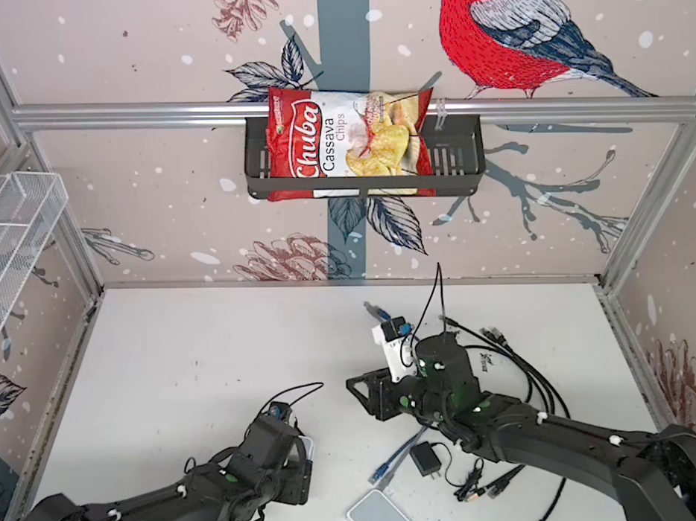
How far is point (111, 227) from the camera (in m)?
1.184
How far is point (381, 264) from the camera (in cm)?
126.2
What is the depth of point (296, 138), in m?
0.909
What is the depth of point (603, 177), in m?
1.091
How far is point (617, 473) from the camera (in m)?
0.484
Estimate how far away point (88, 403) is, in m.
1.060
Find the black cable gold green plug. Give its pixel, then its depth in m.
(487, 333), 1.142 m
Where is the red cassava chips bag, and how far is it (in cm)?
(311, 132), 90.7 cm
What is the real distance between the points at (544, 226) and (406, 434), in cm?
57.1
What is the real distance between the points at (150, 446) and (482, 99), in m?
0.873
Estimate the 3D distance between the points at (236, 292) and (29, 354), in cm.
45.4
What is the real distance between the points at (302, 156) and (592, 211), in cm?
66.2
